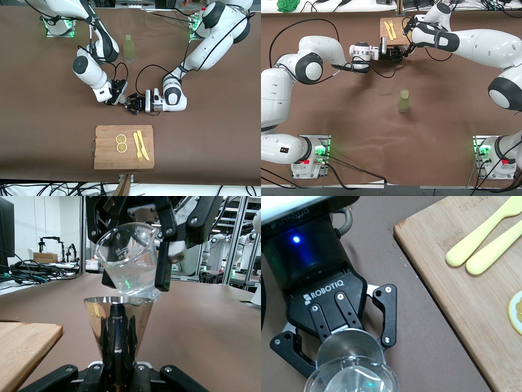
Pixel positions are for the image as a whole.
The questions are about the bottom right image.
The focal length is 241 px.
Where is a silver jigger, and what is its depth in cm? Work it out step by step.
Pixel: (348, 347)
Endpoints: (319, 348), (380, 345)
Apparent span = √((380 − 319)² + (348 − 345)²) = 61 px
Real span ≈ 4.6 cm
Depth = focal length × real span / apparent span = 241 × 4.6 / 61 = 18.2 cm
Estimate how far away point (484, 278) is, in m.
0.28
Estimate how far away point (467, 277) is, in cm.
28.2
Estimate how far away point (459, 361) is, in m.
0.28
